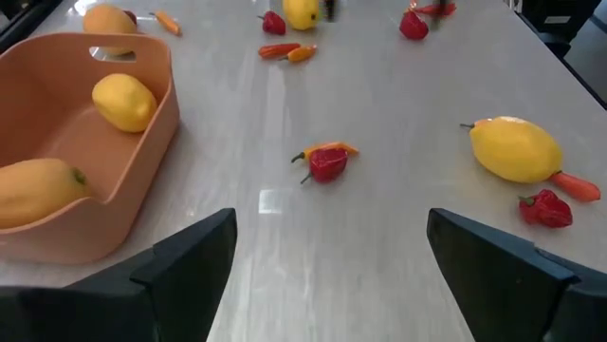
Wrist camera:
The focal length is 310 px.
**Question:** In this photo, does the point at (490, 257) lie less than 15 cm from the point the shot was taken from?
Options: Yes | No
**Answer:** Yes

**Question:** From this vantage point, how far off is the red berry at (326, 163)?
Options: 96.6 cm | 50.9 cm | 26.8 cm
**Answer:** 26.8 cm

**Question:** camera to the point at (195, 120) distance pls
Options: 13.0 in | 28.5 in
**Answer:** 13.0 in

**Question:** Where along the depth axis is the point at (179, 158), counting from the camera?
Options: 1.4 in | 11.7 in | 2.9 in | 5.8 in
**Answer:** 11.7 in

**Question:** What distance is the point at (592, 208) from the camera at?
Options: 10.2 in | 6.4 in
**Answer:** 10.2 in

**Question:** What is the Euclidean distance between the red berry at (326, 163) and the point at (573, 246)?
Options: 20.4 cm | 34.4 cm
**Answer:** 20.4 cm

